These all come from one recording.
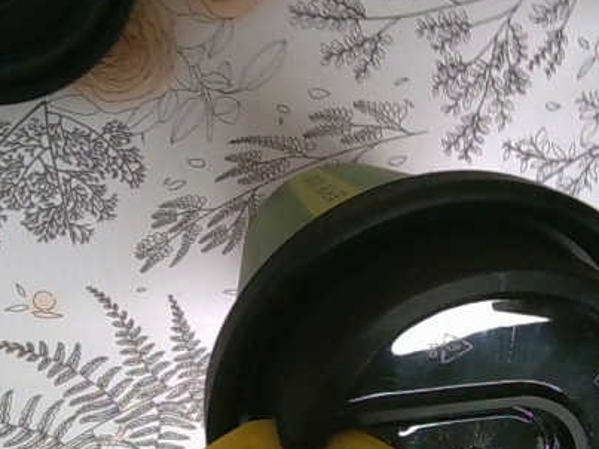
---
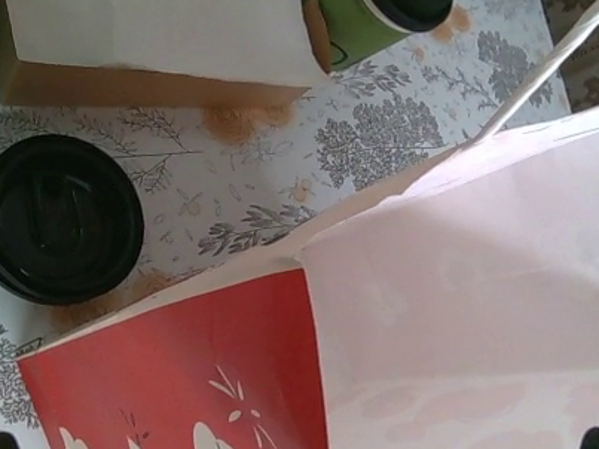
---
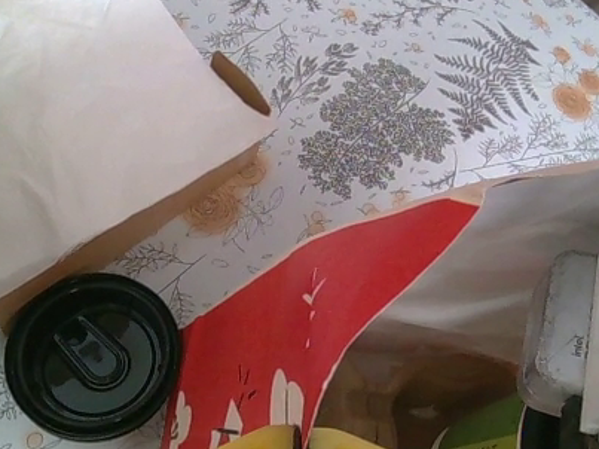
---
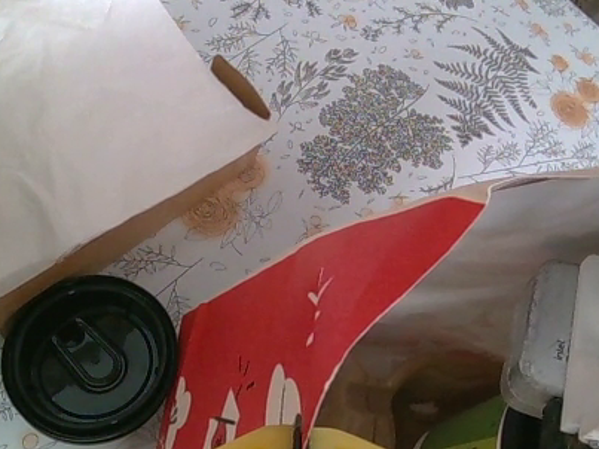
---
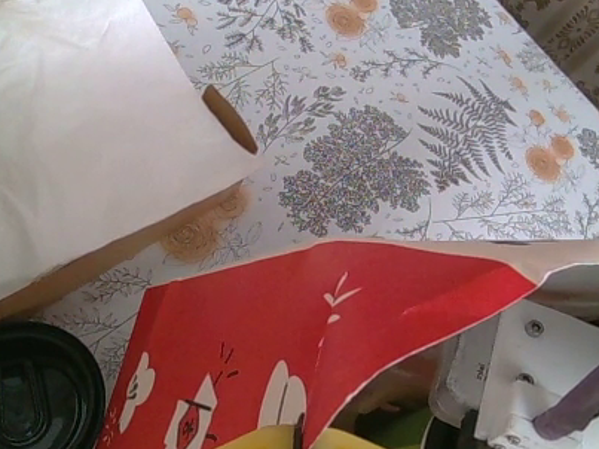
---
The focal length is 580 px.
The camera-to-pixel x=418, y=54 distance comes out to 0.58m.
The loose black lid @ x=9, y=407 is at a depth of 0.30m.
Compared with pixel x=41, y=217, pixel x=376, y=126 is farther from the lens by 0.20m.
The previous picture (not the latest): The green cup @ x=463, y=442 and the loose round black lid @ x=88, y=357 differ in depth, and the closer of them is the green cup.
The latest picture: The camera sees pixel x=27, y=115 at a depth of 0.35m.
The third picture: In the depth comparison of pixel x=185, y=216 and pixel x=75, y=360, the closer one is pixel x=75, y=360.
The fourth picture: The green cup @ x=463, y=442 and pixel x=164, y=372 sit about 0.16m from each other.
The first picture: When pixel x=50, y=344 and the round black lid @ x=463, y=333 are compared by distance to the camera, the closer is the round black lid @ x=463, y=333.
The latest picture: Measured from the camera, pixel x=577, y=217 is 0.56m away.
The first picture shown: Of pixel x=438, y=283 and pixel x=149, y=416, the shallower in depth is pixel x=438, y=283.
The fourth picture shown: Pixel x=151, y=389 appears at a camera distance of 0.31m.
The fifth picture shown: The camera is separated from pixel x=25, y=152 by 0.34m.
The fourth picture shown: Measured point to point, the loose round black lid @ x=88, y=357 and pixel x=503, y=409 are 0.22m apart.
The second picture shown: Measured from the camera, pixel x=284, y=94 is 0.40m away.
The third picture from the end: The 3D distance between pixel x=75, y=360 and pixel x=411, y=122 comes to 0.32m.
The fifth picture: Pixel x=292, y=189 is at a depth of 0.45m.
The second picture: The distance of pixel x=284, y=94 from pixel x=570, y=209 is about 0.22m.
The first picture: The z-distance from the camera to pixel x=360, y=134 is 0.21m.
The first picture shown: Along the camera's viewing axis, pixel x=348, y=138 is 0.20m out.
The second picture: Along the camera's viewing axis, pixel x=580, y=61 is 0.77m out.
